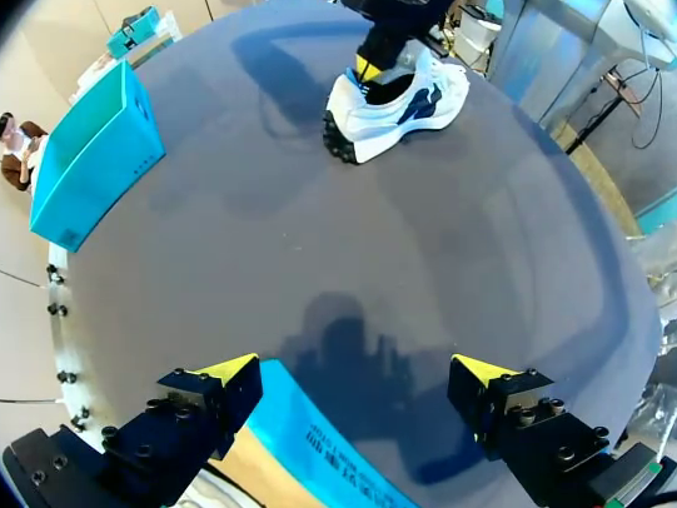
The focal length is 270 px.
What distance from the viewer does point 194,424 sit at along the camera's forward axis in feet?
0.176

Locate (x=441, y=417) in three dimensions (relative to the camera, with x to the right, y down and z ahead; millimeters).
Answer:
(120, 197, 257)

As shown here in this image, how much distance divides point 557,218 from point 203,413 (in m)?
0.496

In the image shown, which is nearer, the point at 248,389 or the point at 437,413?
the point at 248,389

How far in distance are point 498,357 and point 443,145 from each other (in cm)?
32.1

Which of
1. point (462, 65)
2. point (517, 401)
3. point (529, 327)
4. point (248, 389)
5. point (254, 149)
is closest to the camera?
point (517, 401)

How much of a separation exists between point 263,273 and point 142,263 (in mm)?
217

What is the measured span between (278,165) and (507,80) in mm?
803

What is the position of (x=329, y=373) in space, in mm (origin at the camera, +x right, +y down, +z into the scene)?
(-11, 136, 280)

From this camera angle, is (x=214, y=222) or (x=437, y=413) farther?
(x=214, y=222)

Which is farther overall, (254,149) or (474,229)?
(254,149)

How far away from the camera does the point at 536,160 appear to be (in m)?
0.362

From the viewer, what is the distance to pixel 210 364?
285mm

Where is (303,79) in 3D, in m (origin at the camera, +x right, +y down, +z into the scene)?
(-0.073, -0.338, 0.431)

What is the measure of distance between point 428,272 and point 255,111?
0.390 metres

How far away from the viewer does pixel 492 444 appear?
2.27 inches

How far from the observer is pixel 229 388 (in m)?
0.079

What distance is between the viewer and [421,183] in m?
0.349

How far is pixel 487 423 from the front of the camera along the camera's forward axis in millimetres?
64

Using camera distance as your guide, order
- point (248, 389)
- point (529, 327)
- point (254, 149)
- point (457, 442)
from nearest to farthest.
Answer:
point (248, 389) → point (457, 442) → point (529, 327) → point (254, 149)

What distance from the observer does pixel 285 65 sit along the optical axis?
0.451 m

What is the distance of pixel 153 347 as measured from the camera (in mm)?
293

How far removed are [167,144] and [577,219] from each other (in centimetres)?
77.6
